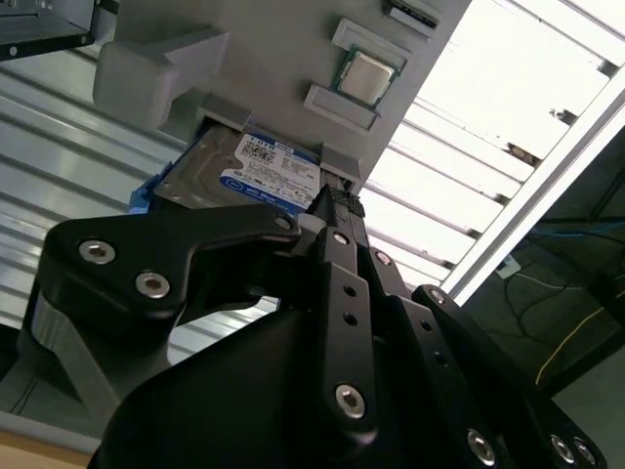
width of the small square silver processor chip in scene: 3 cm
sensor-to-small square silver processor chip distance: 27 cm
